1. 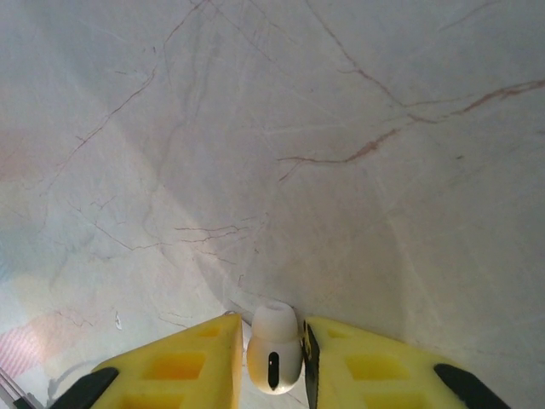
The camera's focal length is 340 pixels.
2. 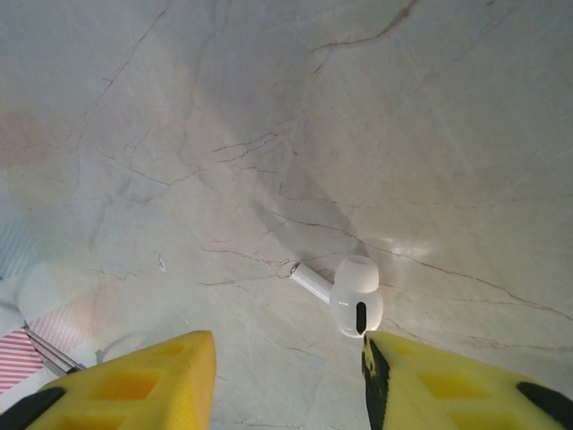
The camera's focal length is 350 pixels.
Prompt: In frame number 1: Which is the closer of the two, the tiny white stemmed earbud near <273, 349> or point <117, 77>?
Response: The tiny white stemmed earbud near <273, 349>

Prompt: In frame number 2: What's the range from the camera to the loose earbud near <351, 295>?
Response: 102 mm

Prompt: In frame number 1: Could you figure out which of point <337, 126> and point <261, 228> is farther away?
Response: Point <261, 228>

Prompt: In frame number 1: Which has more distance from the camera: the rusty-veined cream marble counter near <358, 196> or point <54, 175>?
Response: Point <54, 175>

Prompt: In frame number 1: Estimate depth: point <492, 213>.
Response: 58 mm

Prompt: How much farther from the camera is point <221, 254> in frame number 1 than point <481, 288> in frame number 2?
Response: 21 mm

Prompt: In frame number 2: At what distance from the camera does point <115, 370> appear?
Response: 70 mm

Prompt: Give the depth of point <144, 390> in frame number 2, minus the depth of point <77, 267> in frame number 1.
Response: -117 mm

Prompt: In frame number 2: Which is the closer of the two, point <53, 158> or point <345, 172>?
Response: Point <345, 172>

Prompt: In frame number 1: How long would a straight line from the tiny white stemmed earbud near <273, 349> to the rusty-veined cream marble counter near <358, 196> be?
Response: 47 mm

